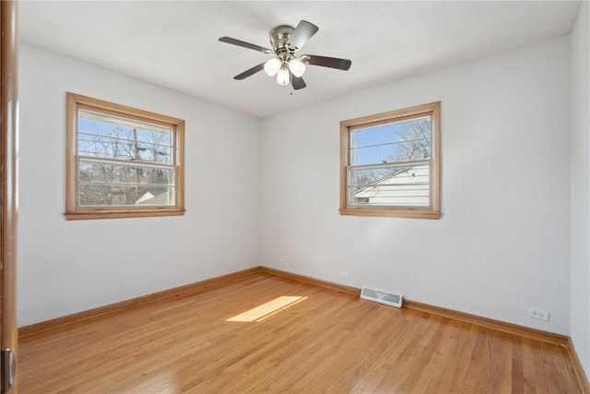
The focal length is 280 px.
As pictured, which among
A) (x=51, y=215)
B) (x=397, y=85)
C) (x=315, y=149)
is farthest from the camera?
(x=315, y=149)

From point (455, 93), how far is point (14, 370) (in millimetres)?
3630

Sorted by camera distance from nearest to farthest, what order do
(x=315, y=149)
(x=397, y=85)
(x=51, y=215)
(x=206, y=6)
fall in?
1. (x=206, y=6)
2. (x=51, y=215)
3. (x=397, y=85)
4. (x=315, y=149)

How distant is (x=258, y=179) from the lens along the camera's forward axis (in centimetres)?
494

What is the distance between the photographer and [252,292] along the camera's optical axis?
3785 millimetres

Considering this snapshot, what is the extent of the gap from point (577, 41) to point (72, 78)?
4580 millimetres

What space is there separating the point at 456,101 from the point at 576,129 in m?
1.03

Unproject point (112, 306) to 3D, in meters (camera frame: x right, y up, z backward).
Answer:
(-2.04, -1.23, -3.09)

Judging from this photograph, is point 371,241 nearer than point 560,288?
No

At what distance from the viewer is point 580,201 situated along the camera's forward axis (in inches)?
82.7

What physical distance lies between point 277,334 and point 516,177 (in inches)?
107

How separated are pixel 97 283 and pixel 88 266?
220 millimetres

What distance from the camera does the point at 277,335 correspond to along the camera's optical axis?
2586mm

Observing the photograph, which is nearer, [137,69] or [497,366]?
[497,366]

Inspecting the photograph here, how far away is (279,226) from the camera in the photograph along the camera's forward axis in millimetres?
4629

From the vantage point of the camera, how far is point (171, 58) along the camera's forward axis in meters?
2.83

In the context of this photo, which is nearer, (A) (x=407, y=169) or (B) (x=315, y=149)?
(A) (x=407, y=169)

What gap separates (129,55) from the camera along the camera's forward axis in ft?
9.12

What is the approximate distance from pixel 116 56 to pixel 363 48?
2472 mm

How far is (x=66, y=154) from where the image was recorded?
2.81 metres

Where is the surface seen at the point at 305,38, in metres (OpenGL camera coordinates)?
(0.08, 1.16, -2.01)

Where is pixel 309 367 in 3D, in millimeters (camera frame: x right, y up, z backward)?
(109, -1303, -2107)

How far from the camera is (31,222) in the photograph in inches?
102
